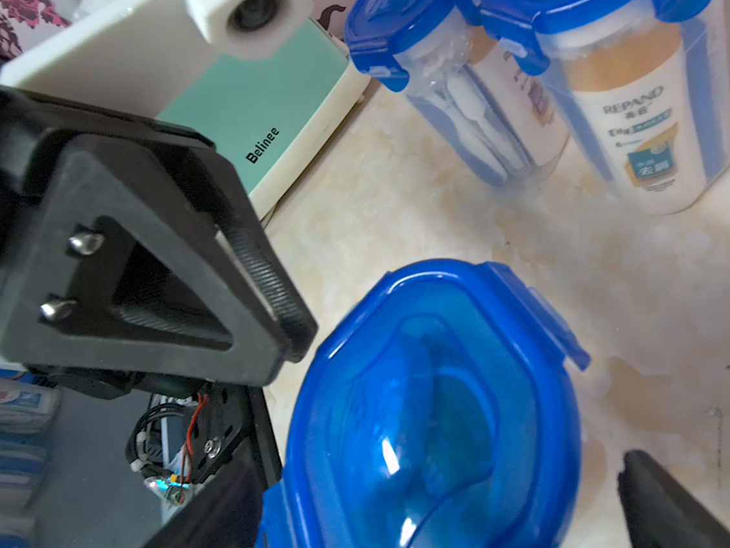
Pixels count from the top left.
Does pixel (524, 181) appear deeper in the image than pixel (489, 469)? True or false?
True
which is deeper pixel (278, 542) or pixel (361, 545)
Tell me briefly.
Out of pixel (278, 542) and pixel (361, 545), the one further from the camera is pixel (278, 542).
Compute the depth of pixel (191, 19) in camera coordinates. Use centimetres. Tell me briefly.
Pixel (191, 19) appears at a camera distance of 14.3 cm.
